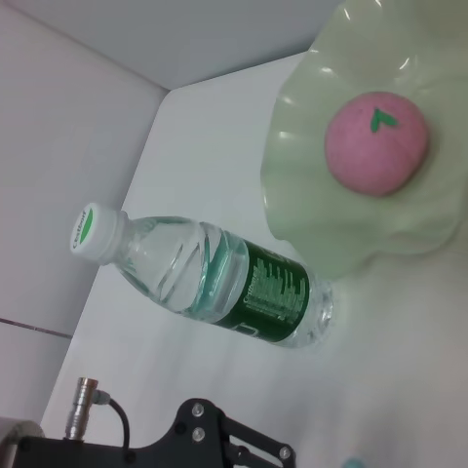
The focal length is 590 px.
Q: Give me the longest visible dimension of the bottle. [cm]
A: ~17.9 cm.
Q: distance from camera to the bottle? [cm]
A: ~34.9 cm.
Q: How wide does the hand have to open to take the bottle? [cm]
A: ~5.8 cm.
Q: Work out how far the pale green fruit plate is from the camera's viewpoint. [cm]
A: ~40.0 cm.
